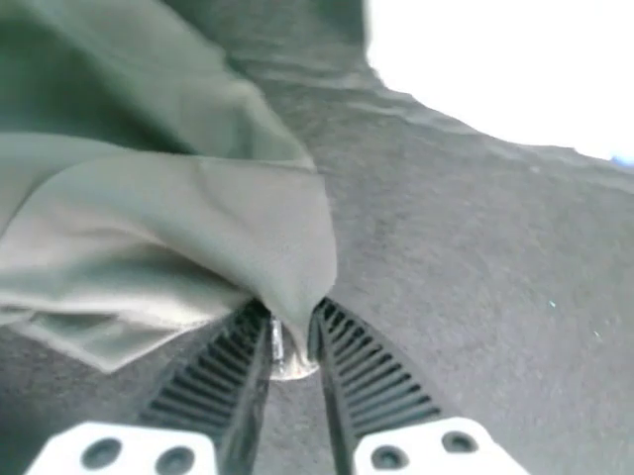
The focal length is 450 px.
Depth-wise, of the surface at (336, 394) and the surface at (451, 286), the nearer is the surface at (336, 394).
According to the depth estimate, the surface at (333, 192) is 19.3 cm from the camera.
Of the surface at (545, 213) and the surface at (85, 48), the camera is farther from the surface at (545, 213).
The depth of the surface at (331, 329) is 11.2 cm.
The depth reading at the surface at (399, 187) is 19.8 cm.
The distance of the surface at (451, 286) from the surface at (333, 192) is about 7.3 cm.
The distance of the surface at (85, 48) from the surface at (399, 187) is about 13.3 cm.
